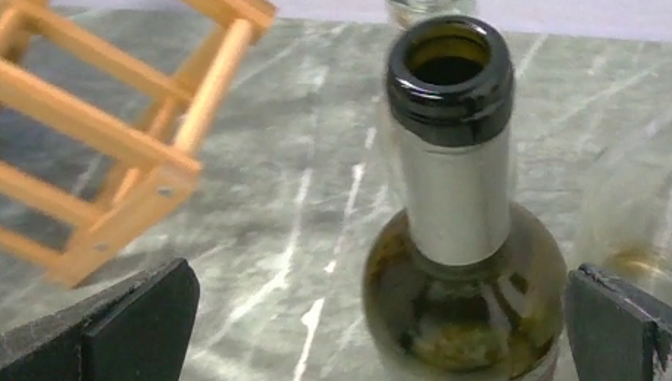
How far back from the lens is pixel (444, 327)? 0.202 meters.
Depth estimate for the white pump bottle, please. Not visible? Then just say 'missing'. missing
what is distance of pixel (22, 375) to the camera 0.089 meters.
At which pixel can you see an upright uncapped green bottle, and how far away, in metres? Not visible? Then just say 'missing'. (466, 306), 0.197 meters
